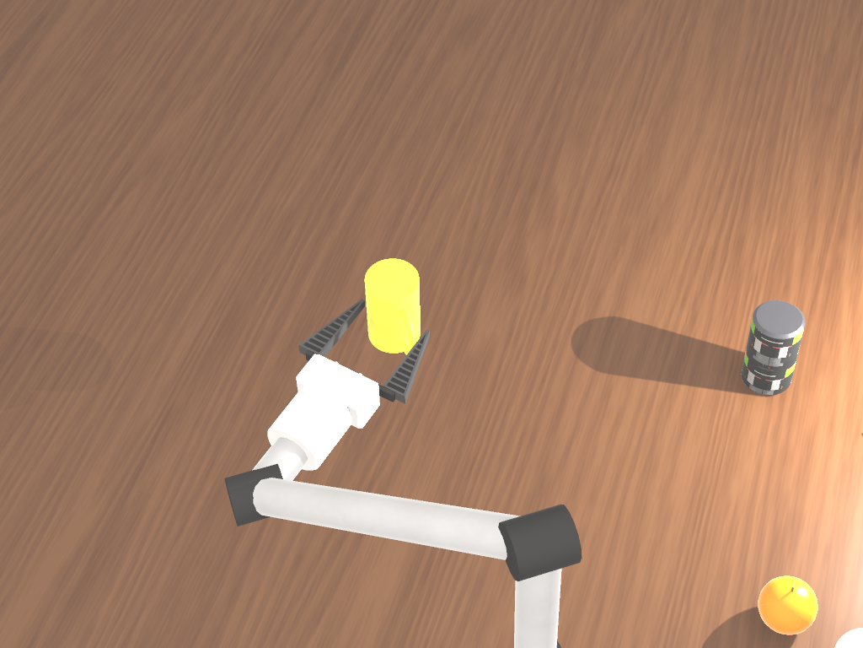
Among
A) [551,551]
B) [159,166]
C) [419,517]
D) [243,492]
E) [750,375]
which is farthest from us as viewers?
[159,166]

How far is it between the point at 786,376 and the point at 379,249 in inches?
24.06

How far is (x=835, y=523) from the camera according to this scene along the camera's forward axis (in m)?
1.816

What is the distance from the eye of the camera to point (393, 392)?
5.777 ft

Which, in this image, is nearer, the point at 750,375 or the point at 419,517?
the point at 419,517

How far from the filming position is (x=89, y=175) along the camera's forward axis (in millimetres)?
2275

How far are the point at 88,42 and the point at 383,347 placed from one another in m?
0.956

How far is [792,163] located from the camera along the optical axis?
2.245 meters

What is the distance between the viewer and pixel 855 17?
8.121ft

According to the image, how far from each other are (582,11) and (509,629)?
1.191m

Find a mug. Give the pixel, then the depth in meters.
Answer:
(393,305), 1.798 meters

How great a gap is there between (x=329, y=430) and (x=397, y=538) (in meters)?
0.243

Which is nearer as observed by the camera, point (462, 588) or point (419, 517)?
point (419, 517)

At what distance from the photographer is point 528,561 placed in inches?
53.42

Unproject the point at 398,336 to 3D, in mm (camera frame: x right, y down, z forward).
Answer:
(-42, 15, 1847)

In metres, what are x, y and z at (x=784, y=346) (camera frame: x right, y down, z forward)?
(0.448, 0.028, 1.871)

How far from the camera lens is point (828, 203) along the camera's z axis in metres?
2.185

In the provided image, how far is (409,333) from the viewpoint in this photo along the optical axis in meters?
1.800
